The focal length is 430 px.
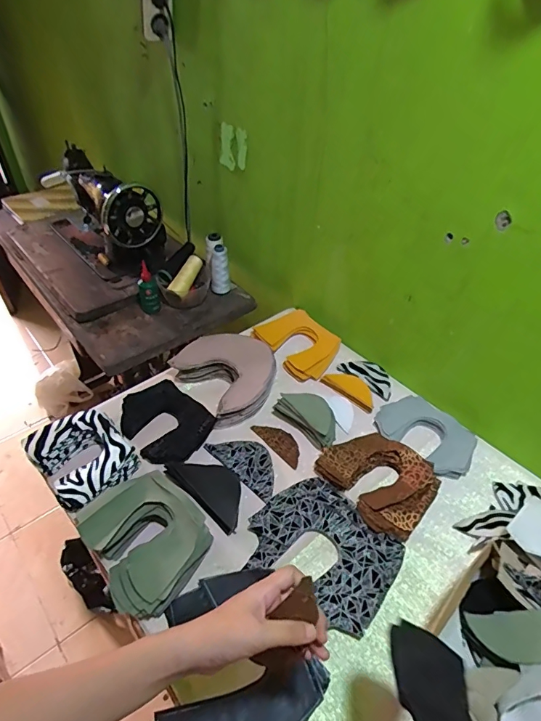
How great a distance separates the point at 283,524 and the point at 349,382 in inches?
12.65

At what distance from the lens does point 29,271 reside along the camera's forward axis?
1.10 metres

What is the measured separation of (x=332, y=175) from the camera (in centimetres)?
76.4

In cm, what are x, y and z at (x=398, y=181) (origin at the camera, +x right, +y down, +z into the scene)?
(18.8, -26.4, 68.2)

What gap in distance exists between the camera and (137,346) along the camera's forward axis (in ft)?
2.95

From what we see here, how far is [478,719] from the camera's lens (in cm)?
39.4

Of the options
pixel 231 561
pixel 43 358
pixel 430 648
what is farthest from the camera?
pixel 43 358

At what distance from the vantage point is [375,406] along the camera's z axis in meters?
0.78

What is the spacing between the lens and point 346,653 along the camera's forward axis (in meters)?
0.51

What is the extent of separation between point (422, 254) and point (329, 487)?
38.7cm

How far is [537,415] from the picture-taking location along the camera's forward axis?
0.66 meters

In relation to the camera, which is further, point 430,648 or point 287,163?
point 287,163

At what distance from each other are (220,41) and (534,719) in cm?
107.0

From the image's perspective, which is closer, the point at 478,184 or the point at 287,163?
the point at 478,184

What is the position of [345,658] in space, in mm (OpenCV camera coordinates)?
(89, 358, 501)

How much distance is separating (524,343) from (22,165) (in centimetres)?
210.8

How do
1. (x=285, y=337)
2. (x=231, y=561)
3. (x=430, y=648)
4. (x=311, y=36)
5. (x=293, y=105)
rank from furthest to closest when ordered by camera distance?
(x=285, y=337) > (x=293, y=105) > (x=311, y=36) > (x=231, y=561) > (x=430, y=648)

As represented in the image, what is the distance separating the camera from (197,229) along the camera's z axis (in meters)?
1.15

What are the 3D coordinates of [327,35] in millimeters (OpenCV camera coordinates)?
(79, -466, 670)

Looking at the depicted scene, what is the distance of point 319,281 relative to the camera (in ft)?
2.95

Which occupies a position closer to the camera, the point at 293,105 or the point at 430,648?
the point at 430,648

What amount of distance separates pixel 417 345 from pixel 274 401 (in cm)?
26.9

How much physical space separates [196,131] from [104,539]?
2.810ft
